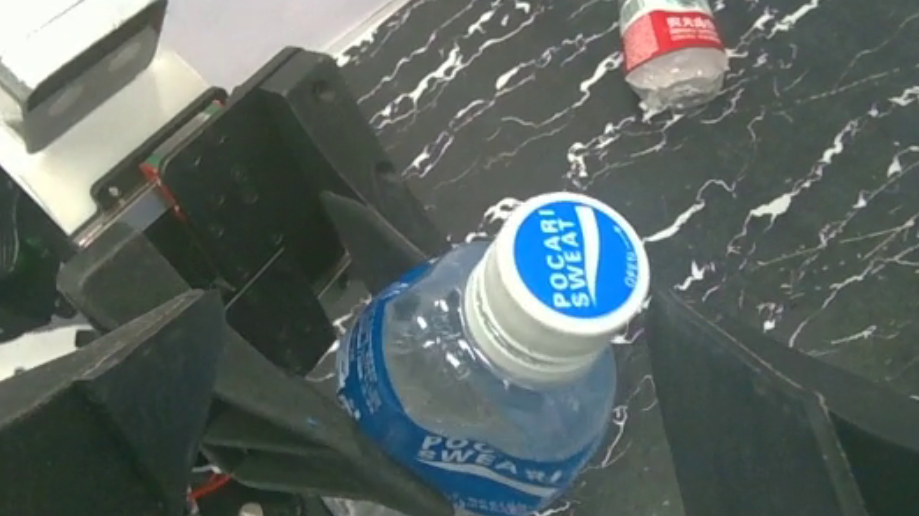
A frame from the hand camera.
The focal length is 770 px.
Q1. Is the red-labelled bottle at [673, 41]'s pixel x-coordinate less than half the image width?
A1. No

Q2. If you could just squeeze the red-labelled bottle at [673, 41] through an opening, would the blue-and-white cap at [558, 286] make it through that same opening?
A2. Yes

Q3. If the red-labelled bottle at [673, 41] were nudged slightly to the left from the camera's view, would the red-labelled bottle at [673, 41] and the plain bottle at [476, 356] end up further apart or closer together?
A3. Closer together

Q4. Is the claim 'the red-labelled bottle at [673, 41] is nearer the camera than the plain bottle at [476, 356]' false?
A4. Yes

Q5. If a lidar swept both from the same distance, which of the blue-and-white cap at [558, 286] or the red-labelled bottle at [673, 41] would it hit with fewer beams?
A5. The blue-and-white cap

